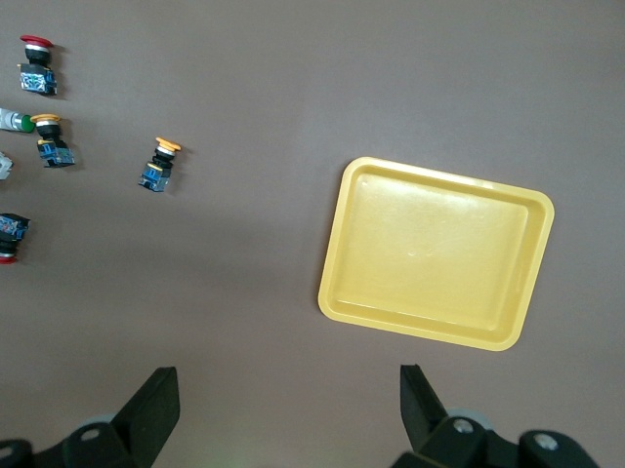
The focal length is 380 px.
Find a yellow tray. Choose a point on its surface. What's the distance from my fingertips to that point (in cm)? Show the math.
Where the fingertips would meet: pixel (289, 372), depth ≈ 16.4 cm
Yellow tray: pixel (337, 283), depth ≈ 62.7 cm
Forward = object depth - fingertip depth = 62.7 - 16.4 = 46.3 cm
Right of the fingertips ≈ 4.8 cm
Down from the fingertips ≈ 1.9 cm
Distance = √(forward² + right² + down²) = √(46.3² + 4.8² + 1.9²) = 46.6 cm
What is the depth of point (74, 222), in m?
0.623
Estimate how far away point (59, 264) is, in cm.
63.3
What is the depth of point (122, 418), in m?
0.115
